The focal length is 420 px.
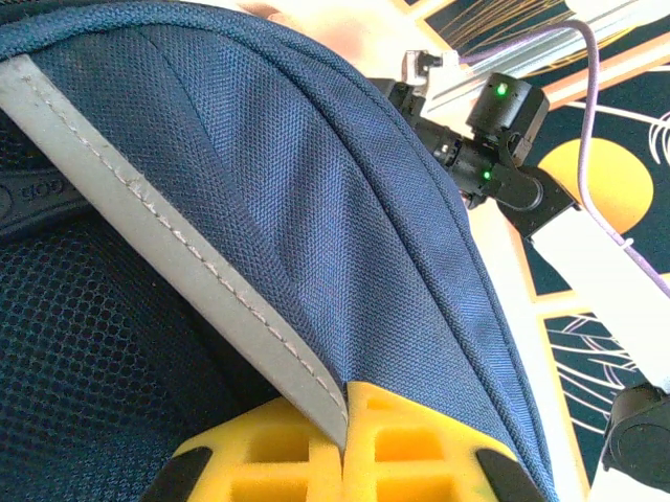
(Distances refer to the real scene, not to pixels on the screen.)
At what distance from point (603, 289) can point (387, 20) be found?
1.398ft

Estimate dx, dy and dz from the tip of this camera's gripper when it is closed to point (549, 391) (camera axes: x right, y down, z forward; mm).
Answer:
(383, 212, 637)

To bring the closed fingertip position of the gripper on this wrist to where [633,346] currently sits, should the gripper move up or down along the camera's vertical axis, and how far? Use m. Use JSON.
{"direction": "down", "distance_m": 0.051}

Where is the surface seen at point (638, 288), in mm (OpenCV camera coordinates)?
(276, 31, 371)

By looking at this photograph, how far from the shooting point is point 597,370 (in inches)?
27.18

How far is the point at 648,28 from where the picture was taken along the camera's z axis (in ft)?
2.071

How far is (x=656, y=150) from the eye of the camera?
2.072 feet

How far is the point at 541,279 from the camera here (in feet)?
2.403

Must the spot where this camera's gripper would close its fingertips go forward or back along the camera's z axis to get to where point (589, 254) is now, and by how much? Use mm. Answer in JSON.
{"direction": "forward", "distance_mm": 294}

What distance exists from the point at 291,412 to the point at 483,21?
27.44 inches

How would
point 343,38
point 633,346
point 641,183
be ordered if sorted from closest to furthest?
point 633,346
point 343,38
point 641,183

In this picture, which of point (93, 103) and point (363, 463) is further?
point (93, 103)

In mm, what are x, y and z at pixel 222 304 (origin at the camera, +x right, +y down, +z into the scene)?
(-19, 9, 72)

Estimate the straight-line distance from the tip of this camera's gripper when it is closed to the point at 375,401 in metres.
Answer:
0.016

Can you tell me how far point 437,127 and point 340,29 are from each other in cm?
21.1

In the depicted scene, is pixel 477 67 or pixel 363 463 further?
pixel 477 67

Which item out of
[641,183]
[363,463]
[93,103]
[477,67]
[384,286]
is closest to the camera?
[363,463]

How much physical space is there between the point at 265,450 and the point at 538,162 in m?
0.782

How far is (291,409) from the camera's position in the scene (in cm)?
7.6

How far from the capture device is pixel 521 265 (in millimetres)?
749

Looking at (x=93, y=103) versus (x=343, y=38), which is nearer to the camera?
(x=93, y=103)

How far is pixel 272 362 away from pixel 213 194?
0.035m

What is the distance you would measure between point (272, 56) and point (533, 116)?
1.289 feet

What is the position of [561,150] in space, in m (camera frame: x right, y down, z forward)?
(0.393, -0.178, 0.706)

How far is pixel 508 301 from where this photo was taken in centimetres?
76.4

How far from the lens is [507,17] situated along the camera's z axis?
2.023ft

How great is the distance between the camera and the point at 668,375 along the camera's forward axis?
1.169 ft
